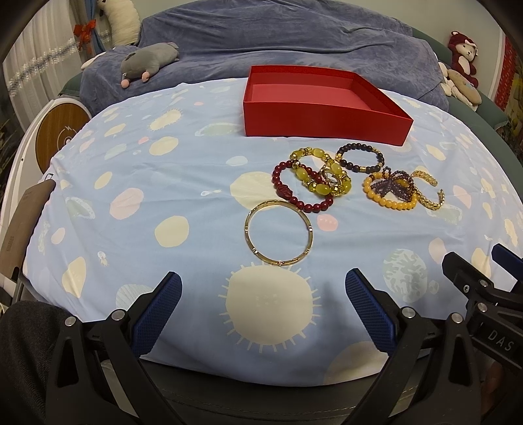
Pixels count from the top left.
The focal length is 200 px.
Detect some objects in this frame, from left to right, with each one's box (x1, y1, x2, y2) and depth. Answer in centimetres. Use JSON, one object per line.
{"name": "gray plush toy", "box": [121, 42, 179, 89], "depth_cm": 69.6}
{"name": "red box", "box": [243, 65, 413, 146], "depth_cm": 32.2}
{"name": "dark red bead bracelet", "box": [272, 160, 333, 213], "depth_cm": 18.4}
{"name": "black bead bracelet", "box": [335, 143, 385, 174], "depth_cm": 20.8}
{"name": "gold bangle", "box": [411, 170, 445, 211], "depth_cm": 17.2}

